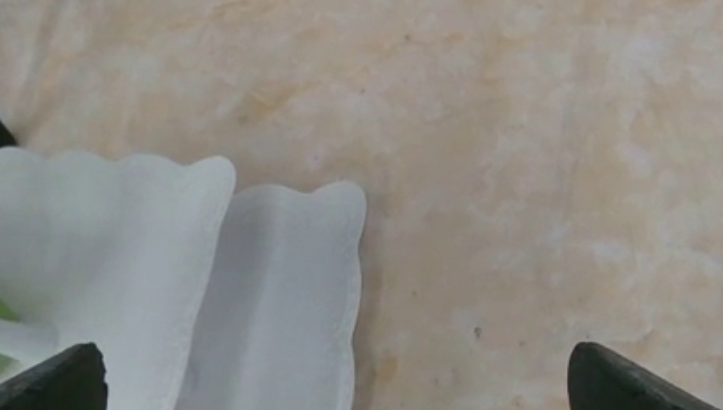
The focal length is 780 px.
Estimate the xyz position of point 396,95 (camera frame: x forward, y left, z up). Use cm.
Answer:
(51.2, -2.3, 7.1)

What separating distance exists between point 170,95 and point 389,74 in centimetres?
16.6

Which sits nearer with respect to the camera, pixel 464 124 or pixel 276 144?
pixel 464 124

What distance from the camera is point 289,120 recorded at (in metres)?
0.531

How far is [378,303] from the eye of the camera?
464mm

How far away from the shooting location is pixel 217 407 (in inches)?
18.32

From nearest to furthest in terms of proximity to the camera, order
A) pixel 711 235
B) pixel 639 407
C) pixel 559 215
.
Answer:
pixel 639 407
pixel 711 235
pixel 559 215

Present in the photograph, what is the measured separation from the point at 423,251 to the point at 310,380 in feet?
0.334

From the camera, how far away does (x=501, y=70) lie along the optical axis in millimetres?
495

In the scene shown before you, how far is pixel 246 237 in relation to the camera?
19.62 inches

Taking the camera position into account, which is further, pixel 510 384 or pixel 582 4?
pixel 582 4

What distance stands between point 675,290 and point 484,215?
0.115 meters

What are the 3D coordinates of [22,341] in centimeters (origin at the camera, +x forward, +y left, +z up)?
(35.9, 16.0, -6.4)

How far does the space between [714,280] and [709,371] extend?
49 millimetres

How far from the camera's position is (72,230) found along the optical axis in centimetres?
38.5

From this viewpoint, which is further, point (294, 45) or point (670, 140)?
point (294, 45)

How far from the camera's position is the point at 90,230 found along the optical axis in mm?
381

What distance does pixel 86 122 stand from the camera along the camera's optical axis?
58.6 cm

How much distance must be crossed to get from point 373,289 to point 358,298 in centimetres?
1.4

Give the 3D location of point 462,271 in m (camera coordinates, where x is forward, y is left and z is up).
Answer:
(0.455, -0.059, -0.039)

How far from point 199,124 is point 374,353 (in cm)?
21.4

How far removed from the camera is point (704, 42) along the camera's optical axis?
46.0 cm

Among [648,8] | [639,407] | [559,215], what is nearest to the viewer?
[639,407]
